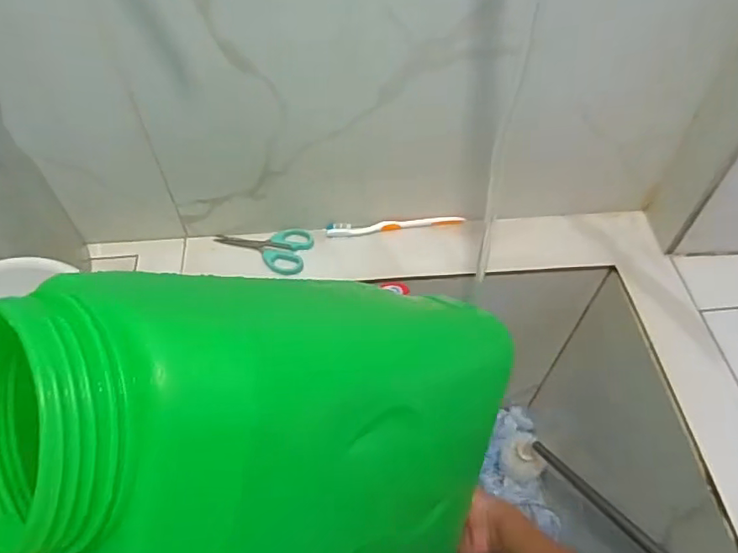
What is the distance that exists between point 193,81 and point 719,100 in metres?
0.532

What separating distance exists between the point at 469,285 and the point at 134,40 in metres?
0.449

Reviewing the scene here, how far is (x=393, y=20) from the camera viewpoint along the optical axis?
19.55 inches

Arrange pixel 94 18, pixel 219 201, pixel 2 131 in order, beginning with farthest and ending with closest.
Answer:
pixel 219 201, pixel 2 131, pixel 94 18

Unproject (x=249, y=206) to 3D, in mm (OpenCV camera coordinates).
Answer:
(-146, -86, 675)

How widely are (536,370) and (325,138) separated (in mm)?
574

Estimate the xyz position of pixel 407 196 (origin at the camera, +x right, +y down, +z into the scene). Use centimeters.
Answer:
(4.7, -9.9, 68.2)

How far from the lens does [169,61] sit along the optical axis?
52.3 cm

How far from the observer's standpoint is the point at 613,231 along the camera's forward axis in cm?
71.6

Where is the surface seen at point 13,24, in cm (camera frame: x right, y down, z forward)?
(-31.9, -22.6, 49.7)

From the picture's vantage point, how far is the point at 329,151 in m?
0.615

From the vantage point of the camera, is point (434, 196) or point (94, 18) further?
point (434, 196)

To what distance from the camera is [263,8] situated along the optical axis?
481mm

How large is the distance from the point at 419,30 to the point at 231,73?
0.182m

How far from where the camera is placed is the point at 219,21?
1.603ft

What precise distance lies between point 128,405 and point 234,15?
14.92 inches

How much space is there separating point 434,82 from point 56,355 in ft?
1.494

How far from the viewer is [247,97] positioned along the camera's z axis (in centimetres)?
55.2

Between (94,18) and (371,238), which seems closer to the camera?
(94,18)

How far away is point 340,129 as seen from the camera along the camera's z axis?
0.591 m

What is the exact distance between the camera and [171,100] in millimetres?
559

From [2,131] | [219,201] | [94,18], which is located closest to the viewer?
[94,18]

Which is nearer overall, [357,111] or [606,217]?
[357,111]
